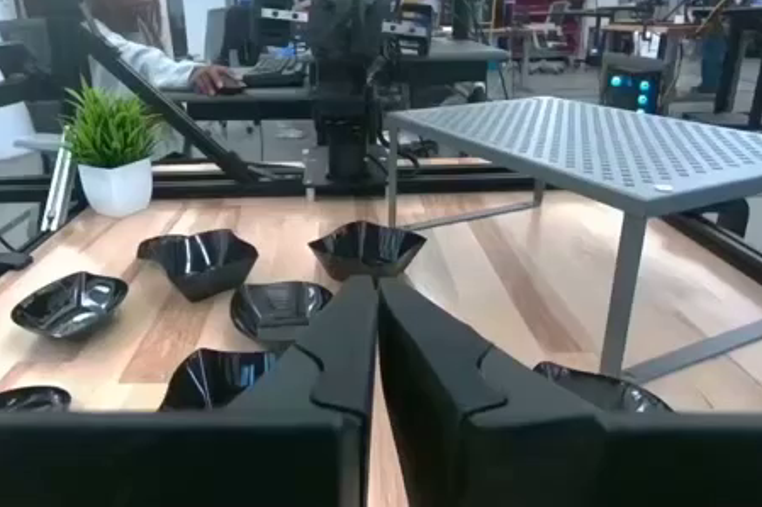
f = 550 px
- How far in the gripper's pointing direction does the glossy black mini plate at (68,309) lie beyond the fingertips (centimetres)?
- 30.5cm
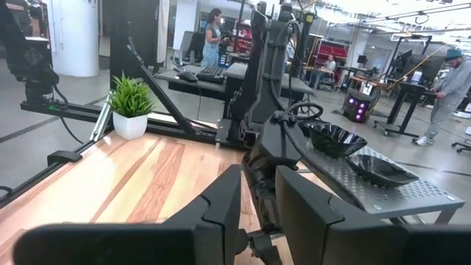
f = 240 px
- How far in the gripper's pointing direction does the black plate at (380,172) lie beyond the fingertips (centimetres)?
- 24.9cm
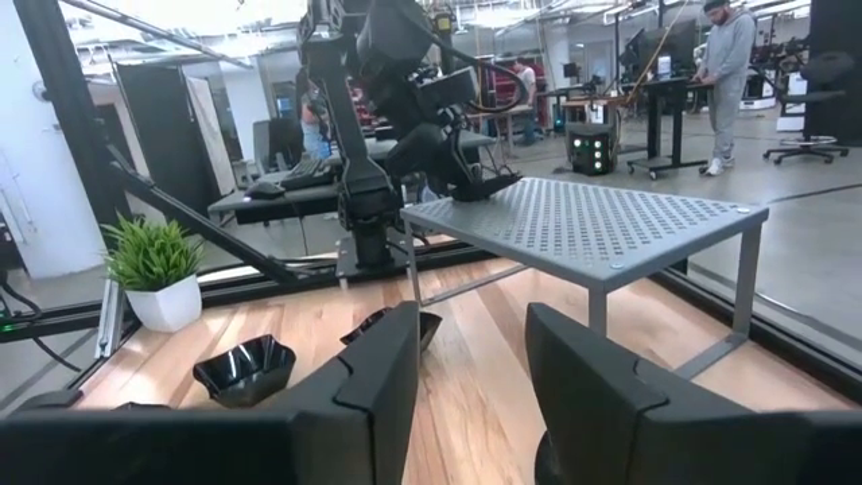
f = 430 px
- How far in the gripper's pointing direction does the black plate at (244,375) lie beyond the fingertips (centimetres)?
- 29.0cm
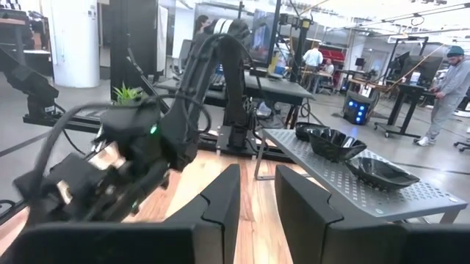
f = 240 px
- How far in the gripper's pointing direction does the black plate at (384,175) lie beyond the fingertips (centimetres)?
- 23.7cm
